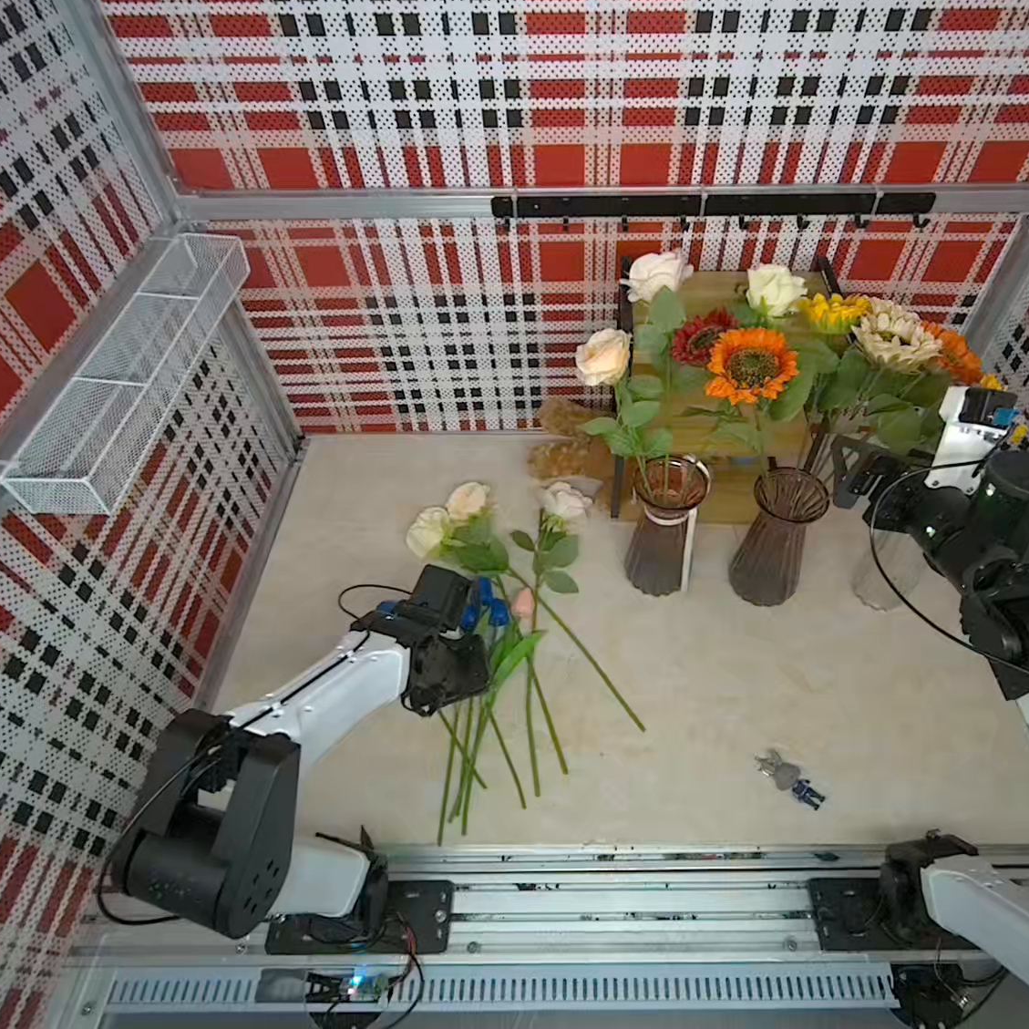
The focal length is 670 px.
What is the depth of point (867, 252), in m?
1.003
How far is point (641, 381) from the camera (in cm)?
86.8
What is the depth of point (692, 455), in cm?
91.1
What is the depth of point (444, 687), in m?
0.769
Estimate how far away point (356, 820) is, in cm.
82.6
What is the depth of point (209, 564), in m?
1.019
